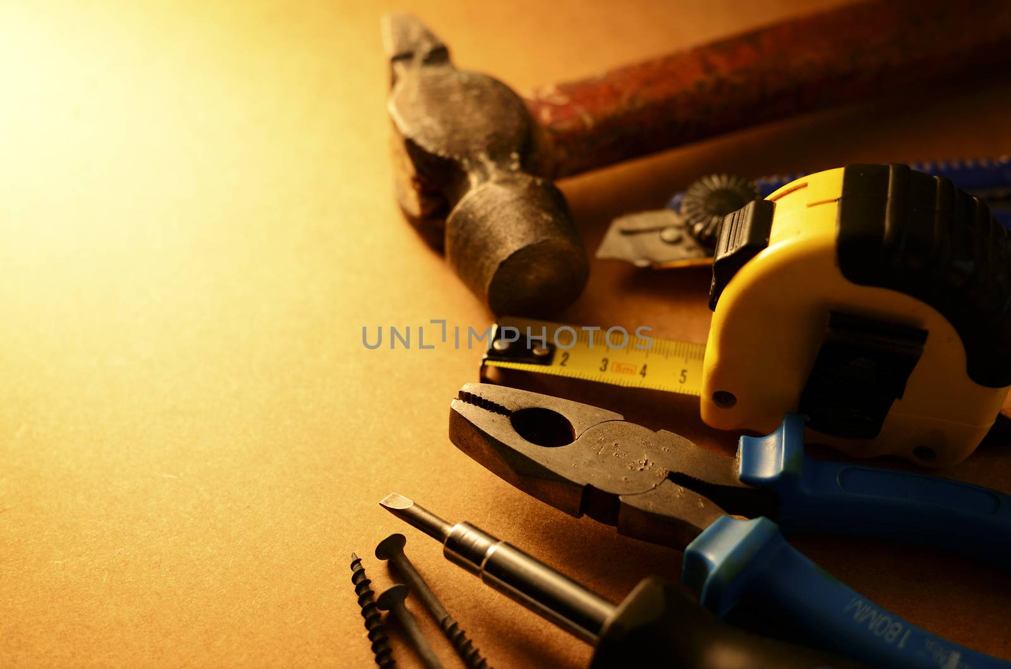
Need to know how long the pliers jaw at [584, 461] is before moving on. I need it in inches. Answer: 2.7
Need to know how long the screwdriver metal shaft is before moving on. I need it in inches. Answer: 2.1
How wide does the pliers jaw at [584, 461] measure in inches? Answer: 1.0
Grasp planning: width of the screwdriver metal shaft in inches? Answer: 0.4
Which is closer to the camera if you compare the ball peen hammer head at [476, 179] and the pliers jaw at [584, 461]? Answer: pliers jaw
